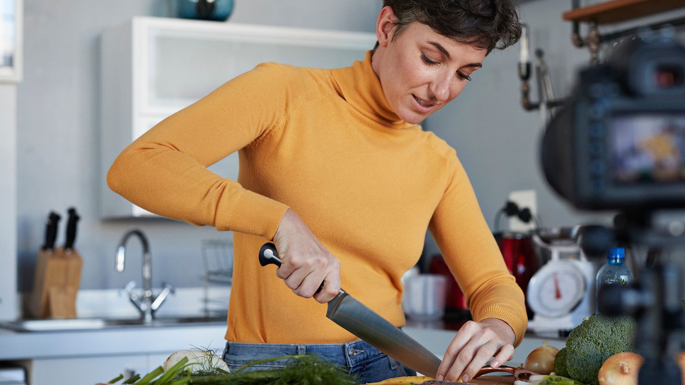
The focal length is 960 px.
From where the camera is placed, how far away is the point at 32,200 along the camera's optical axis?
3529 mm

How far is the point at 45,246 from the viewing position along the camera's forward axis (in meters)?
3.33

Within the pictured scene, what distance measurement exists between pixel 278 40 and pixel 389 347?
2317 millimetres

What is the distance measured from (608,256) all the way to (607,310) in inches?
45.6

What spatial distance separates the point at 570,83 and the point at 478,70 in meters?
0.45

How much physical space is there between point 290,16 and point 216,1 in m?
0.49

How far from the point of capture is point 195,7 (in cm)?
351

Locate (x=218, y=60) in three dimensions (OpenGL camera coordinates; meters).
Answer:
(-0.45, 0.48, -3.48)

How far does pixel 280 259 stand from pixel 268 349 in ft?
0.82

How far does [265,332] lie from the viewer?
150 cm

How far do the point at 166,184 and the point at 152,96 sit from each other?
2.10 metres

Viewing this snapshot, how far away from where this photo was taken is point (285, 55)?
3.58 metres

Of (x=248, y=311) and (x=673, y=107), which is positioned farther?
(x=248, y=311)

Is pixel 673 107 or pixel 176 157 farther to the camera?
pixel 176 157

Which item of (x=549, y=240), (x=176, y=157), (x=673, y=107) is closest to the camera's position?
(x=673, y=107)

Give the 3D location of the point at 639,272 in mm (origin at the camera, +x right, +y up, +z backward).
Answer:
(183, -50, -589)

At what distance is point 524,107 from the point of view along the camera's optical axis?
3.11 metres

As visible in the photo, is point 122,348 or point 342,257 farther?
point 122,348

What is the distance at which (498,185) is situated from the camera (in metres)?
3.34

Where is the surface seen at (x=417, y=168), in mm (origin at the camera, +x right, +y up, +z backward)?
(126, 41, -1598)

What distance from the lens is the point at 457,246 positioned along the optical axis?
1.64 m

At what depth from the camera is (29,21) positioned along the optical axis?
355 cm

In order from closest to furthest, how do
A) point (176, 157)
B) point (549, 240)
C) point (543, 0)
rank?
point (176, 157) < point (549, 240) < point (543, 0)
